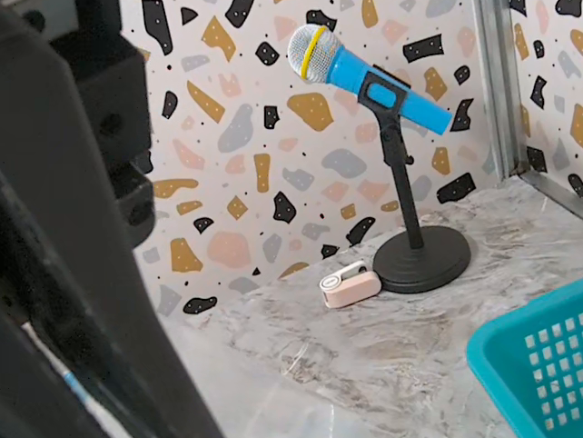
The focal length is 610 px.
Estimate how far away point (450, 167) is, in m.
0.859
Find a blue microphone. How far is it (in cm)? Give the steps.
Location: (325, 64)
Edge pixels: (291, 37), (423, 127)
Size in pixels = √((423 − 291)² + (127 − 37)²) = 160 px
Real size ≈ 15.7 cm
Distance from the camera = focal length × real size ÷ size in pixels = 610 × 15.7 ÷ 160 = 59.9 cm
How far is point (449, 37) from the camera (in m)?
0.780
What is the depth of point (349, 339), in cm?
65.7
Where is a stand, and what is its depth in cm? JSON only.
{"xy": [422, 256], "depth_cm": 70.5}
